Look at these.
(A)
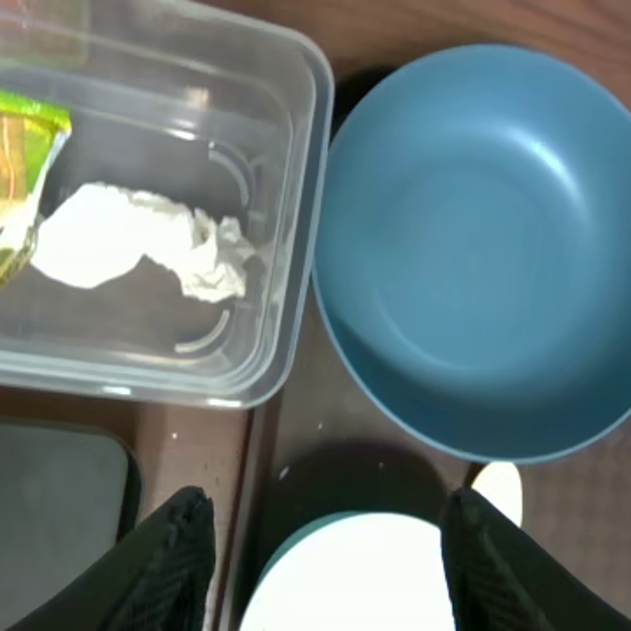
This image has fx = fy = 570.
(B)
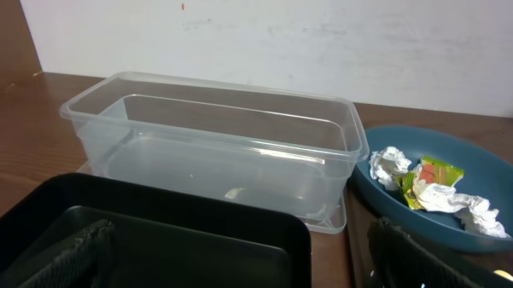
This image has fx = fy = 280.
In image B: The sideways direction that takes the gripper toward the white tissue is right.
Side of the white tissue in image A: left.
